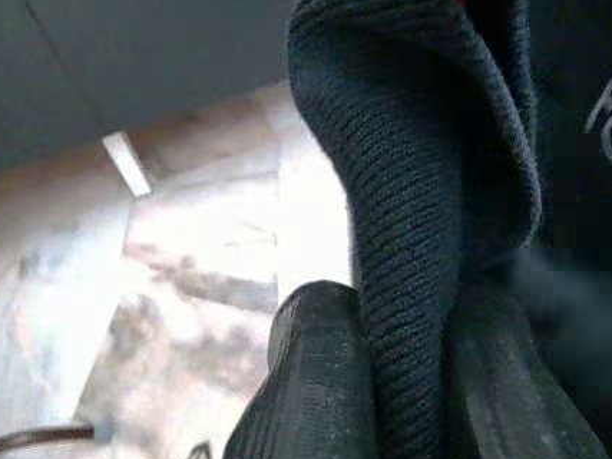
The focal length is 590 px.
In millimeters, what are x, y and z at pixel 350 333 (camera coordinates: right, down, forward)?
(5, 13, 70)

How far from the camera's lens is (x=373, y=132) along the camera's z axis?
0.245ft

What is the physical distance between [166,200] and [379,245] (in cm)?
122.2

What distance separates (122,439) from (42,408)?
0.537 feet

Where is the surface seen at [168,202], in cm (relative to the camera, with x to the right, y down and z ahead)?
(-28.6, -5.3, 125.1)

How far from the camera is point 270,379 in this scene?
6.7cm

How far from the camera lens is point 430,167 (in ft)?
0.24

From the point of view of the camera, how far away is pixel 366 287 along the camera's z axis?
7.2 centimetres

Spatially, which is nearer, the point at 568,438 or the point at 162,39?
the point at 568,438

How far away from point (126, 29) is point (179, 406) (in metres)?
0.59

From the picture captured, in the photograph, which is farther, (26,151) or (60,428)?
(26,151)

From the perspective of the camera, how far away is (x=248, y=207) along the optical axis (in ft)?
3.95

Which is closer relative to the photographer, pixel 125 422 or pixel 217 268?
pixel 125 422

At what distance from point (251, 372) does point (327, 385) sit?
0.91 metres

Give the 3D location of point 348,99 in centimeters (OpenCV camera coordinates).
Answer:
(0.6, -1.7, 7.6)

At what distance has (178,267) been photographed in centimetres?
112.6

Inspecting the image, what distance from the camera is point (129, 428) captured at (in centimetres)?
91.4

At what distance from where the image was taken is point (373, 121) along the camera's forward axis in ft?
0.24

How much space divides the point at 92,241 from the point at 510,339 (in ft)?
4.03

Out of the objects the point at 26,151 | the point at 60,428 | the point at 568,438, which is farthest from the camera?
the point at 26,151

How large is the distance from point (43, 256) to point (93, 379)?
0.34 meters

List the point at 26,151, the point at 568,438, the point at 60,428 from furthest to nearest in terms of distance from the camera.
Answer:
1. the point at 26,151
2. the point at 60,428
3. the point at 568,438

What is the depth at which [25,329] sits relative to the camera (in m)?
1.08
